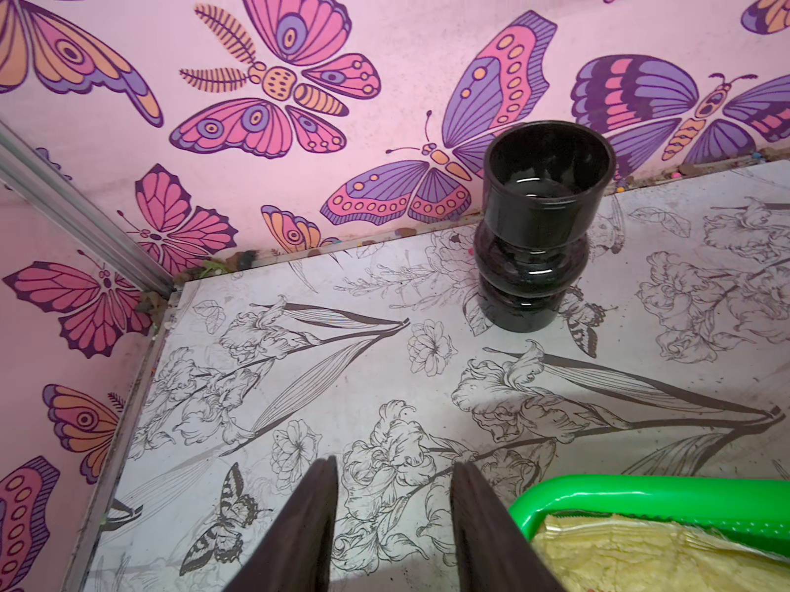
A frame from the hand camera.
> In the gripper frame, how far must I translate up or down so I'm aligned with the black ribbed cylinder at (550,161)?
5.2 cm up
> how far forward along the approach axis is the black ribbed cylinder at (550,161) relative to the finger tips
23.5 cm
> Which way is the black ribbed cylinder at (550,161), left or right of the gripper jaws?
right
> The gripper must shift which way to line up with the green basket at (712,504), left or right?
right
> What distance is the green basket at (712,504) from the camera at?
19.3 cm
